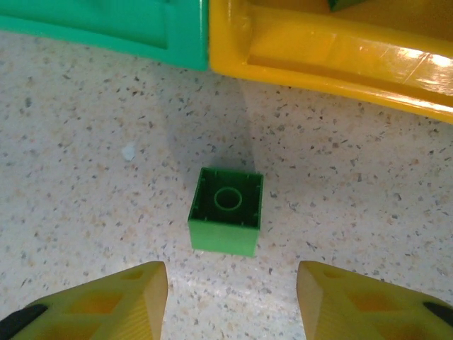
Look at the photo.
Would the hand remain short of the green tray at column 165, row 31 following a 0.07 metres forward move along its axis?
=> No.
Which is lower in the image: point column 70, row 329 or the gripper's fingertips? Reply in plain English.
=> Point column 70, row 329 is lower in the image.
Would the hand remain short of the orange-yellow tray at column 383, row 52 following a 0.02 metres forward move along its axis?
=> Yes.
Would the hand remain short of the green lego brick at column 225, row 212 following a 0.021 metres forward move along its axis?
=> Yes.
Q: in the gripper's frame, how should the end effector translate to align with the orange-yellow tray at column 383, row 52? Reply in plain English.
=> 0.05 metres right and 0.07 metres up should do it.
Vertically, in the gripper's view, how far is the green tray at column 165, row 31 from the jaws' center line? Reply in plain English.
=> Estimate: 0.07 metres up.
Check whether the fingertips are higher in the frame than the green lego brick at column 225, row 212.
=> No.
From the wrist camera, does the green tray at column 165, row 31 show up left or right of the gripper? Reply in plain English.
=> Left.
